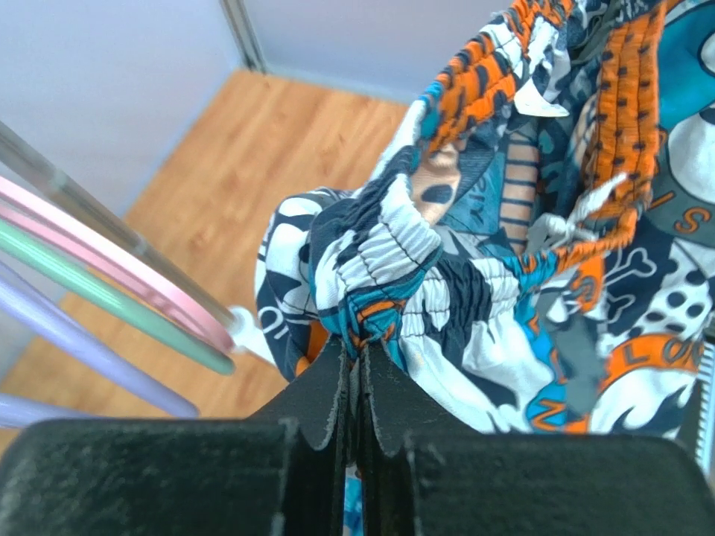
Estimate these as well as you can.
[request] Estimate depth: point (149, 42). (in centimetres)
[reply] approx. 74.8 cm
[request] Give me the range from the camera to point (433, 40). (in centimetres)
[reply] approx. 76.3 cm
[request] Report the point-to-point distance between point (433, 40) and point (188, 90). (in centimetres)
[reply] approx. 42.8 cm
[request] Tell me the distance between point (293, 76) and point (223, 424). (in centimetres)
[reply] approx. 102.3 cm
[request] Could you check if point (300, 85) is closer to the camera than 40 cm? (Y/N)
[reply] N
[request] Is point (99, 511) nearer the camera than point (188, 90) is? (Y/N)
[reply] Y
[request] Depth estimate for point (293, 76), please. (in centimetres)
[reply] approx. 97.0 cm
